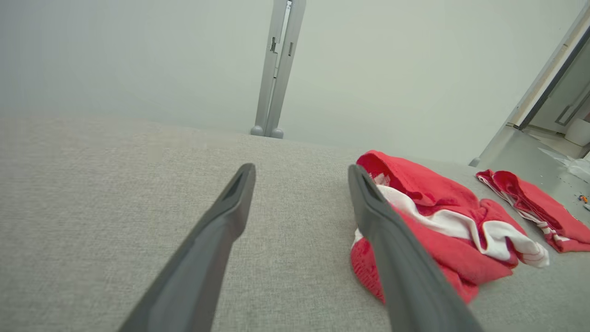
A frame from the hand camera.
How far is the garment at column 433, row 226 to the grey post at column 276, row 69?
About 57.3cm.

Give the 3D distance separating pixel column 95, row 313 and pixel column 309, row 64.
About 65.8cm.

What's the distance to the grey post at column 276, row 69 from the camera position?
About 64.2cm.

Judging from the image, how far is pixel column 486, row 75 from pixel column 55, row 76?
About 132.1cm.

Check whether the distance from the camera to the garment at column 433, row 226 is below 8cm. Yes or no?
No.

